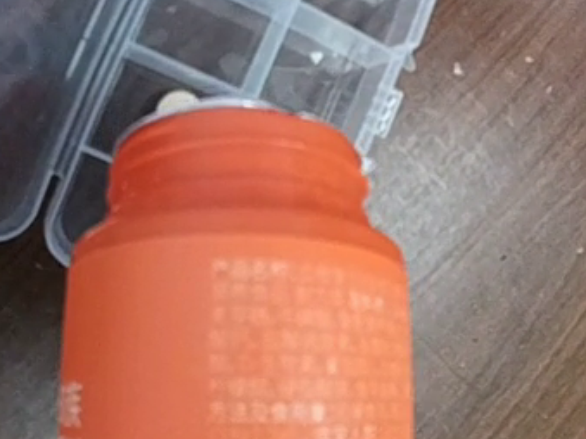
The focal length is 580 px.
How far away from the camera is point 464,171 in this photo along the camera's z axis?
169 millimetres

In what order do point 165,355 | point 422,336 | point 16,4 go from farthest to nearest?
point 422,336
point 16,4
point 165,355

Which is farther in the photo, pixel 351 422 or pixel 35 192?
pixel 35 192

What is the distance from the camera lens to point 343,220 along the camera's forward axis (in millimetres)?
74

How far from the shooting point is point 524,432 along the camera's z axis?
193 millimetres

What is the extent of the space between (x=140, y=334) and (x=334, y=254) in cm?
2.5

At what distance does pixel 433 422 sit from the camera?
179 mm

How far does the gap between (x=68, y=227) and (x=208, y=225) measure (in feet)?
0.27

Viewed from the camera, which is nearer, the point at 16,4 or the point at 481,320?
the point at 16,4

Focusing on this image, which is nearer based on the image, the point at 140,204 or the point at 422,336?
the point at 140,204

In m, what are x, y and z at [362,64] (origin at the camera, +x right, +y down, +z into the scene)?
(0.019, -0.040, 0.148)

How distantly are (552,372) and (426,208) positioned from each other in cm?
8.4

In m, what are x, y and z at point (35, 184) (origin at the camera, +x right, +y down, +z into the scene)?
(-0.063, -0.009, 0.133)

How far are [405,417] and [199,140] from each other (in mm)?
47

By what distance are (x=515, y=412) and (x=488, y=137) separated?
0.316 feet

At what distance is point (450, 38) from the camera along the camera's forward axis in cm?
16.2

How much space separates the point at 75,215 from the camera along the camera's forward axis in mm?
136

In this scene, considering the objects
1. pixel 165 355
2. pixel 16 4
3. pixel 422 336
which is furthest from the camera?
pixel 422 336

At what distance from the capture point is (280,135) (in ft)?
0.26

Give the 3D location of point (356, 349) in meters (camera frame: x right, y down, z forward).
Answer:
(0.008, 0.016, 0.069)

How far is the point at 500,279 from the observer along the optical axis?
179mm

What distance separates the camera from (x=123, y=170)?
0.275ft

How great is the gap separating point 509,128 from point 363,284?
122 millimetres
